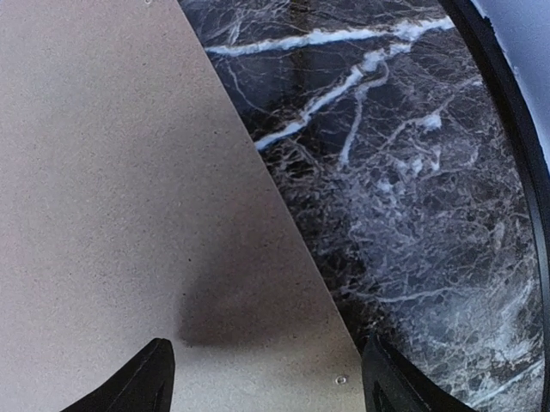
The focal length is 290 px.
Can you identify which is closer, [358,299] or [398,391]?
[398,391]

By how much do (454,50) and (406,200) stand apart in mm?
71

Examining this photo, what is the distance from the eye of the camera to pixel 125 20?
107mm

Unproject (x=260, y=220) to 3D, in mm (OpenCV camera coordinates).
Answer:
(-2, 5, 103)

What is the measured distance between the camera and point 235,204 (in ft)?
0.341

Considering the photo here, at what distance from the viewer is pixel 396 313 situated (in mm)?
100

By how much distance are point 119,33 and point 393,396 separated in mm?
175

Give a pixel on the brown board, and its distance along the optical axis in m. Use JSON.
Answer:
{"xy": [267, 361], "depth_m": 0.104}

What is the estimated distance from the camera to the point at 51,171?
0.110 meters

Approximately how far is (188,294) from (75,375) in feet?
0.285

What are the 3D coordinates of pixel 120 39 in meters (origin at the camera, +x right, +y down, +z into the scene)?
(-0.066, -0.076, 0.107)

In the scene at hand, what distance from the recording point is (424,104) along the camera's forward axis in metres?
0.098

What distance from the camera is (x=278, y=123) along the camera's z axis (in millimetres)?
103

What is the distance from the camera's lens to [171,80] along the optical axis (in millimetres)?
105

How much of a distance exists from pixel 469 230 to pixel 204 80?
0.390 ft

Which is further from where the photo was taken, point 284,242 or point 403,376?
point 284,242

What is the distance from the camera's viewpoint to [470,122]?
96 mm
